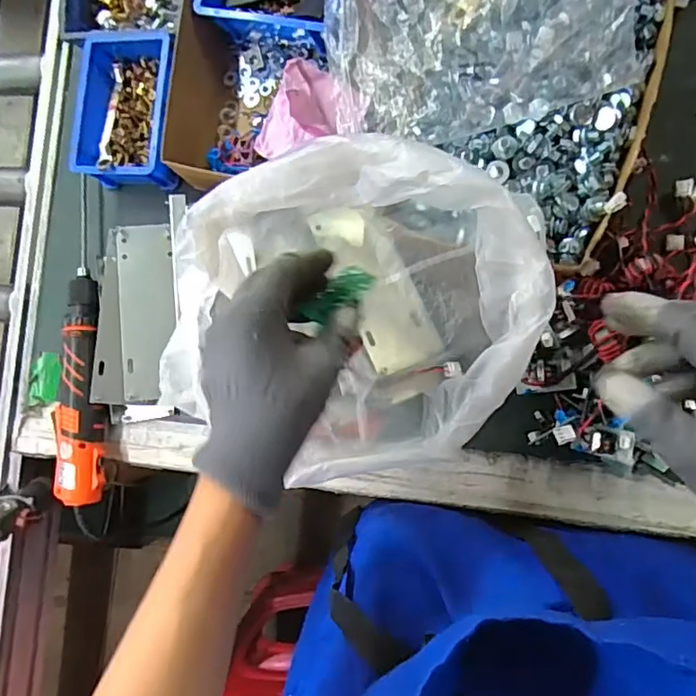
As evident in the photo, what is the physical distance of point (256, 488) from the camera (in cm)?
29.7

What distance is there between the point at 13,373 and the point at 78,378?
15.3cm

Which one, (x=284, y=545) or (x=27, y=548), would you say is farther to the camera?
(x=284, y=545)

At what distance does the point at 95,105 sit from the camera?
1.975 ft

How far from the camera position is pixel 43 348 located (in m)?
0.618

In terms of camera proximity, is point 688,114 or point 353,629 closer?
point 353,629

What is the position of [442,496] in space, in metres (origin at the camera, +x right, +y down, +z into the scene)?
(0.087, 0.136, 0.522)

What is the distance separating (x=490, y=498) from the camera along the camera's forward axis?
515mm

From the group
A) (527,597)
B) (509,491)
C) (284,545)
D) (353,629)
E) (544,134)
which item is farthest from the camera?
(284,545)

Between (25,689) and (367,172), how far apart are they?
2.388 feet

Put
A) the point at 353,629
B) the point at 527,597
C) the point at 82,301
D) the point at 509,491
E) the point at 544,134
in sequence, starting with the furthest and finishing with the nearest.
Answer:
the point at 82,301
the point at 509,491
the point at 544,134
the point at 353,629
the point at 527,597

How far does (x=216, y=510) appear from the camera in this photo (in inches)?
11.72

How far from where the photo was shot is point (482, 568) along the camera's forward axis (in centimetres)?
39.9

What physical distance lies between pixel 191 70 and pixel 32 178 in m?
0.266

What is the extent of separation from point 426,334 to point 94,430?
0.353 metres

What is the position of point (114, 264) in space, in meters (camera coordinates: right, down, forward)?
(-0.242, -0.087, 0.590)

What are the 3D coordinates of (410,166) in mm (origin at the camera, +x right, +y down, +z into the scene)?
(42, -122, 383)

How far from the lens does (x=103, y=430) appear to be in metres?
0.592

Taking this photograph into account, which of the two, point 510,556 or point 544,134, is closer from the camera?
point 510,556

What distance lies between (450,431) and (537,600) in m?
0.140

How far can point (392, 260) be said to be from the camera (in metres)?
0.508

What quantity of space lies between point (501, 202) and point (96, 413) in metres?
0.449

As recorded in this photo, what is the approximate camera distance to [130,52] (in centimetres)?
60.4
